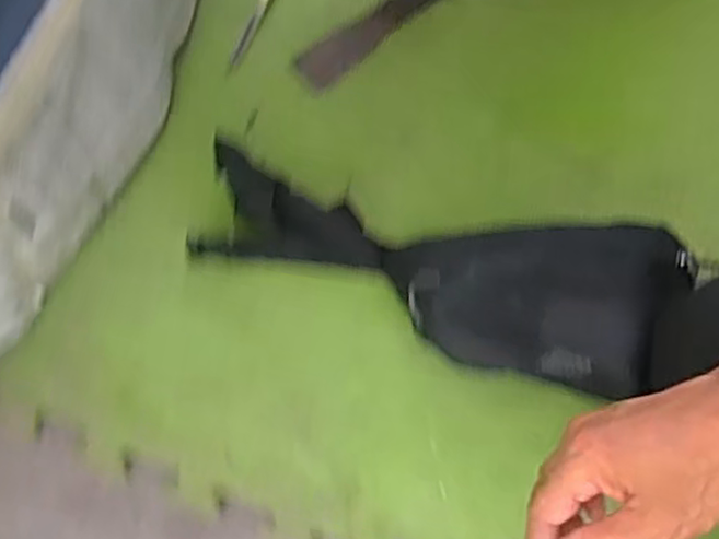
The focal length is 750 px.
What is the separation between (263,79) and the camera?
727 millimetres

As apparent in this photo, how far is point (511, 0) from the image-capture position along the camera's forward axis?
0.728m

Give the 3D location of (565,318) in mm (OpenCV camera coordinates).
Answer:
(152, 37, 569)

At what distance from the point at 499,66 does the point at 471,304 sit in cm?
26.9

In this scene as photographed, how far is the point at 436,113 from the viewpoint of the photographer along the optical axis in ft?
2.340

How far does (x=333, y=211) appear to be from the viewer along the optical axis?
0.646 meters

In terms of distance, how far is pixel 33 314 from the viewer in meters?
0.595

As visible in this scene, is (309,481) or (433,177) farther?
(433,177)

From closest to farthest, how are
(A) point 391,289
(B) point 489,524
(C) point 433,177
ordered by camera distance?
1. (B) point 489,524
2. (A) point 391,289
3. (C) point 433,177

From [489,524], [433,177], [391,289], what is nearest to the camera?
[489,524]

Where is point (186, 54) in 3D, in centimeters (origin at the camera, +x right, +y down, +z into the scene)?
(-16.4, -20.5, 70.4)

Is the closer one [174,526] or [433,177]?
[174,526]

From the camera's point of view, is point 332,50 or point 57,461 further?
point 332,50

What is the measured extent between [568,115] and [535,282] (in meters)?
0.215

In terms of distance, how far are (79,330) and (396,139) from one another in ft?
1.088

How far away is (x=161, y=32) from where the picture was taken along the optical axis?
0.650m

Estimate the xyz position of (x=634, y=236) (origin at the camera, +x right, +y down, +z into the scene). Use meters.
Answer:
(0.208, -0.025, 0.586)

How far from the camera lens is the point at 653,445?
1.291 ft

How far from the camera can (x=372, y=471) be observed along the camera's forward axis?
0.578 m

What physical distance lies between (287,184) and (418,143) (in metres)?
0.141

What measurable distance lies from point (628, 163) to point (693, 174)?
0.056m

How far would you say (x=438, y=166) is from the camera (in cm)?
70.0

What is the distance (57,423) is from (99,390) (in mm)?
45
